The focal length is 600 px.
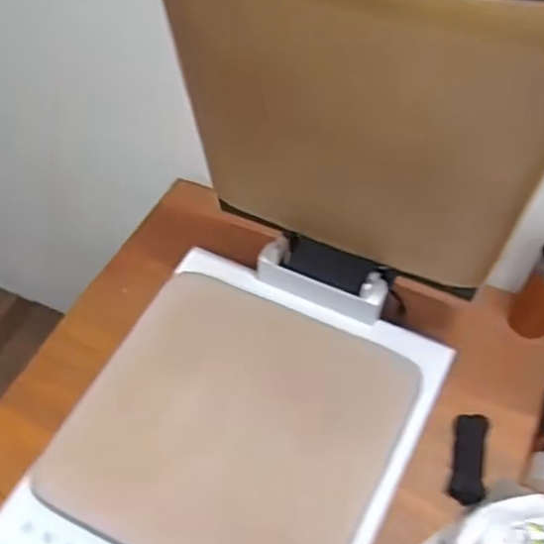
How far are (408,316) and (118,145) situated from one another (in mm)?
1692

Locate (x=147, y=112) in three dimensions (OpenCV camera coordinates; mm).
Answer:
(-455, -523, 2330)

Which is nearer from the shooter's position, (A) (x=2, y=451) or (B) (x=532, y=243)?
(A) (x=2, y=451)

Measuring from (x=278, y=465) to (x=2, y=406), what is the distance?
0.420 metres

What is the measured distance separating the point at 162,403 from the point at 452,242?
0.406 m

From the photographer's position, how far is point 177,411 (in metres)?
0.730

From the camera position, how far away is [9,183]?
229.9 centimetres

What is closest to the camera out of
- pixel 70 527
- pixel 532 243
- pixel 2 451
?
pixel 70 527

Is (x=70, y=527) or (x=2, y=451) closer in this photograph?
(x=70, y=527)

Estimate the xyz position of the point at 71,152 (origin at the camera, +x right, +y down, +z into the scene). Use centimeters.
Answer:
(-72.9, -39.4, 230.4)

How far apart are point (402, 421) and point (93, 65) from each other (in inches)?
74.19

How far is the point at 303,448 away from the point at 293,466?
0.092ft

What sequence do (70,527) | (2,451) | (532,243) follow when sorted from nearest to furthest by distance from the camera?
(70,527) → (2,451) → (532,243)

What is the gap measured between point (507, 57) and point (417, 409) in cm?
41.1

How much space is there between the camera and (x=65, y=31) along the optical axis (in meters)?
2.204

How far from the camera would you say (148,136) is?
2415mm

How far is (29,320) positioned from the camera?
198.2 centimetres

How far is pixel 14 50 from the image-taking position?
2.151 metres

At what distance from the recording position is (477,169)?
2.266 feet

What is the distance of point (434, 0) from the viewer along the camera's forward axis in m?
0.558

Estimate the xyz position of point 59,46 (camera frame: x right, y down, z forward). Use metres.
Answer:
(-0.717, -0.705, 2.219)

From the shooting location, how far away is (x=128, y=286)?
101.7 centimetres
